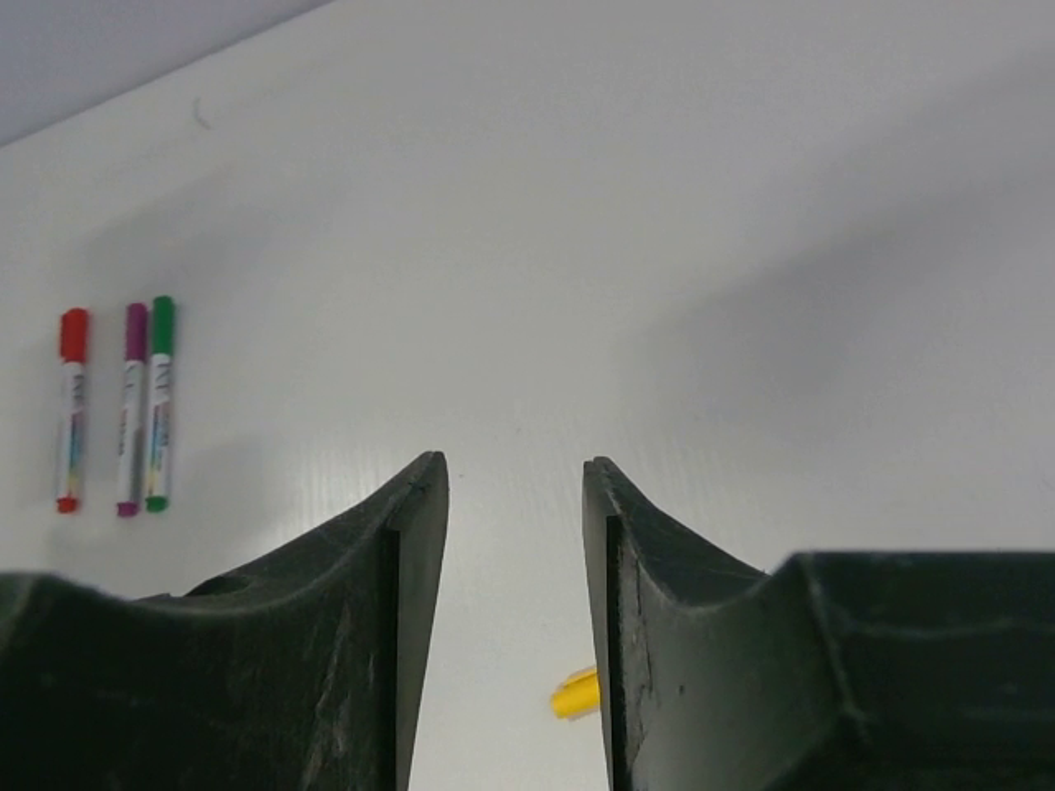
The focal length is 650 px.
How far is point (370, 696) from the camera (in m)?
0.09
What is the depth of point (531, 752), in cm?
28.3
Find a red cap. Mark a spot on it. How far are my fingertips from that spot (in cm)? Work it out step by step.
Where the fingertips would meet: pixel (526, 464), depth: about 14.9 cm
Red cap: pixel (75, 320), depth: about 43.6 cm
Ahead = object depth - fingertip depth = 43.6 - 14.9 = 28.7 cm
Right of the fingertips: about -31.3 cm
Down from the fingertips: about -6.5 cm
Straight-line distance = sqrt(ahead^2 + right^2 + down^2) = sqrt(28.7^2 + (-31.3)^2 + (-6.5)^2) = 43.0 cm
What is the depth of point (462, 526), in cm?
32.3
